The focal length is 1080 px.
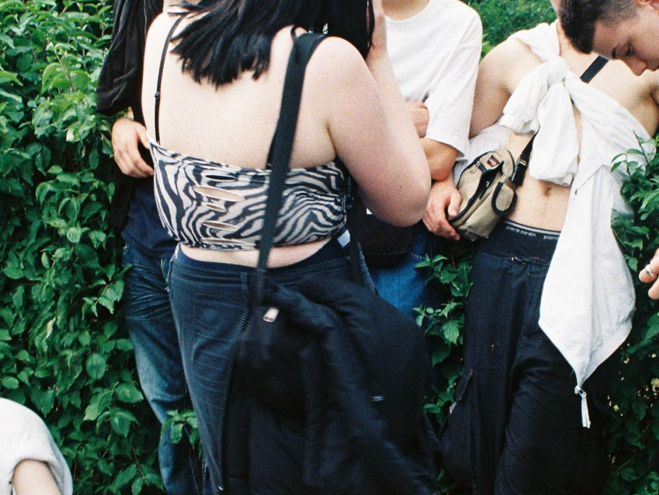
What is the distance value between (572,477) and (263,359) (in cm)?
125

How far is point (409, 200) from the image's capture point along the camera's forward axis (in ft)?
6.99

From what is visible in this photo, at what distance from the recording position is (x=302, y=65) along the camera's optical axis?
1981 millimetres

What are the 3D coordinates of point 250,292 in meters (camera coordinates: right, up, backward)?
(-0.15, -0.08, -2.05)

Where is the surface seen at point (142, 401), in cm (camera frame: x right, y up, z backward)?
(-61, -50, -354)

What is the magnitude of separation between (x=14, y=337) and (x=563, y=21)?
7.12ft

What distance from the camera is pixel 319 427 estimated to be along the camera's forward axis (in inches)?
79.0

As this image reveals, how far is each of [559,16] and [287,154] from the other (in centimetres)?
94

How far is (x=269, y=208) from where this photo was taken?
2.03m

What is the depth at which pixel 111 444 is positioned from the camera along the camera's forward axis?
11.6 feet

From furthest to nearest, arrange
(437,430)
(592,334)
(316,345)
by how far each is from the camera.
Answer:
(437,430) → (592,334) → (316,345)

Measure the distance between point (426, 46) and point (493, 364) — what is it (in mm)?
972

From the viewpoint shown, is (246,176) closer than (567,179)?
Yes

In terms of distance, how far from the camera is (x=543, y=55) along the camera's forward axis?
3.05 meters

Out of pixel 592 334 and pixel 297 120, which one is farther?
pixel 592 334

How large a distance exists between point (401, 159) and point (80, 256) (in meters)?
1.69

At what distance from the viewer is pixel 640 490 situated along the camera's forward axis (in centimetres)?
296

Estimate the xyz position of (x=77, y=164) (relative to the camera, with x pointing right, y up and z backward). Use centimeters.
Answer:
(-81, 27, -356)

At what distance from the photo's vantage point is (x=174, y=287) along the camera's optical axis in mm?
2259

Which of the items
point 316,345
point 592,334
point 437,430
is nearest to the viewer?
point 316,345

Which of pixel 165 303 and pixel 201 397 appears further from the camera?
pixel 165 303

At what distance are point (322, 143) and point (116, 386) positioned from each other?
1.70 meters

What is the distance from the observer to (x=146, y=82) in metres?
2.33
